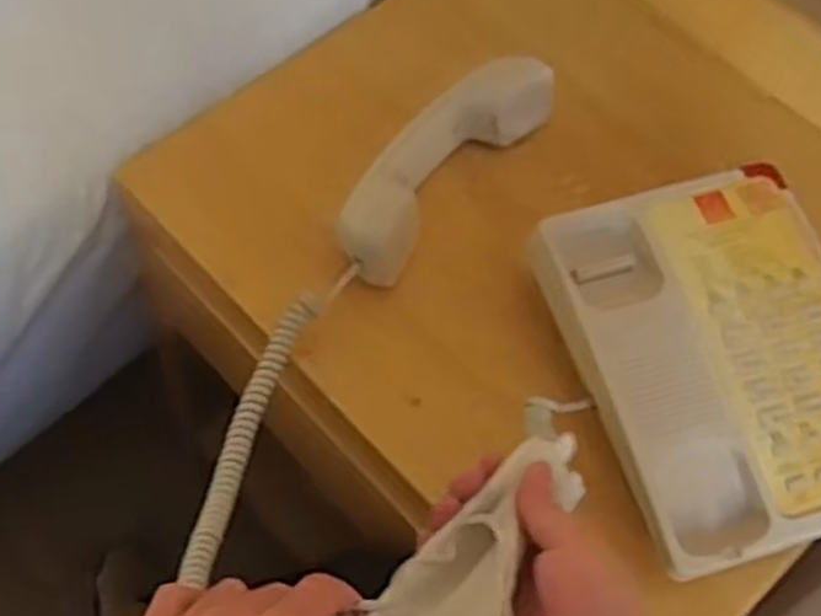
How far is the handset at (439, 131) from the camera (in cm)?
65.8
